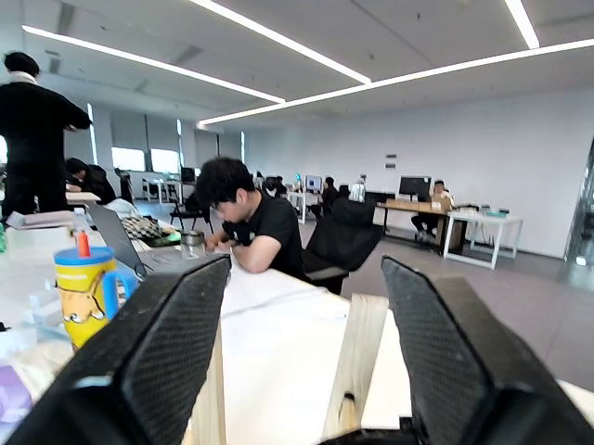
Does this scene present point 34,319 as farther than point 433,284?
Yes

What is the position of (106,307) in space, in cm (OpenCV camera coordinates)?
(-32.6, 10.6, 46.6)

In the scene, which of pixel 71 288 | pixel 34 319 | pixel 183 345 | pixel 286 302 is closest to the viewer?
pixel 183 345

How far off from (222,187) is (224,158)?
117 mm

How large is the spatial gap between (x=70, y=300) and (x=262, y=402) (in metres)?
0.343

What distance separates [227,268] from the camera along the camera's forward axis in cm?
9.9

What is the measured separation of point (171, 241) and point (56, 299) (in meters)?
0.747

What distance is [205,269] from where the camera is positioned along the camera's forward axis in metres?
0.081

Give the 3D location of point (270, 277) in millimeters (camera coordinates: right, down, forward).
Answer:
(-113, 121, 980)

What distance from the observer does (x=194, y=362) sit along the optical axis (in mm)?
72

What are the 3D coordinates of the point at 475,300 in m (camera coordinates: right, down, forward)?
(0.039, 0.013, 0.064)

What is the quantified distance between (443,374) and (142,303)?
2.66 inches

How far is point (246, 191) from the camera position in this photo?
107.6 cm

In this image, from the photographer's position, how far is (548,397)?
1.65 inches

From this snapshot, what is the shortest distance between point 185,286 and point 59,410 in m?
0.032

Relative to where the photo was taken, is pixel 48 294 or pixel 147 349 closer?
pixel 147 349

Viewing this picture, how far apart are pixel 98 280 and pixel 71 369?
49.8 cm

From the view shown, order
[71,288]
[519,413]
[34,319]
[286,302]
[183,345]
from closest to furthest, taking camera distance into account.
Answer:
[519,413] → [183,345] → [71,288] → [34,319] → [286,302]

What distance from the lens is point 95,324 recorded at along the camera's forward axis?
1.515ft

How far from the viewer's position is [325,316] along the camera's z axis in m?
0.725

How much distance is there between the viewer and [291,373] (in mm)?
513

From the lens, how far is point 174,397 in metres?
0.062

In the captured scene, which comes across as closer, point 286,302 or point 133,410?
point 133,410
